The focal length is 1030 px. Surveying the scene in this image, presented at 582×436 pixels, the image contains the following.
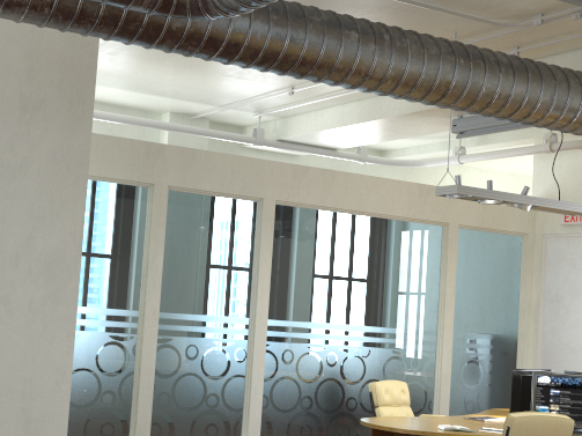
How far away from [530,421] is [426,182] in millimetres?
9471

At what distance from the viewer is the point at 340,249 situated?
13113 millimetres

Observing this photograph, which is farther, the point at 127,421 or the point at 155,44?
the point at 127,421

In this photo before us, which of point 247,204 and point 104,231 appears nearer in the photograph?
point 104,231

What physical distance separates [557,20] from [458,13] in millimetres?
845

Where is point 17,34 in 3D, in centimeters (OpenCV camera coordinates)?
(-250, -168, 921)

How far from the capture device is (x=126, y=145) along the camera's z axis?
11.4m

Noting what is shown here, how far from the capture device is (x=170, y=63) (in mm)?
11737

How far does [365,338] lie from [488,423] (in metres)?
3.23

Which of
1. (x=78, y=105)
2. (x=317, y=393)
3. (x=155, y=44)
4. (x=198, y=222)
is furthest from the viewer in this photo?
(x=317, y=393)

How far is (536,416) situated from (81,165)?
180 inches

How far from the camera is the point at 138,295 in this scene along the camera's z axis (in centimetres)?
1153

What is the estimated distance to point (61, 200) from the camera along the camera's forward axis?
9385mm

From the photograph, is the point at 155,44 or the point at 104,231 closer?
the point at 155,44

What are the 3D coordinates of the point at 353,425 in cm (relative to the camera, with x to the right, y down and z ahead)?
(78, 262, 1311)

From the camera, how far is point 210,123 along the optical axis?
1535 cm

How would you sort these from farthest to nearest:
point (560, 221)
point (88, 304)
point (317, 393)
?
1. point (560, 221)
2. point (317, 393)
3. point (88, 304)

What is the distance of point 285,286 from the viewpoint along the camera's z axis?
12.6 meters

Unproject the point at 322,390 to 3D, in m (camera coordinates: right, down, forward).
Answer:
(0.38, 2.15, 12.86)

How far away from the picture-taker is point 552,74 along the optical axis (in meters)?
8.31

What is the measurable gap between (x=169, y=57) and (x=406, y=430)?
4983mm

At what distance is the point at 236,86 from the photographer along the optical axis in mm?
12774

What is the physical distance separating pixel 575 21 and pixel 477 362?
20.2 feet
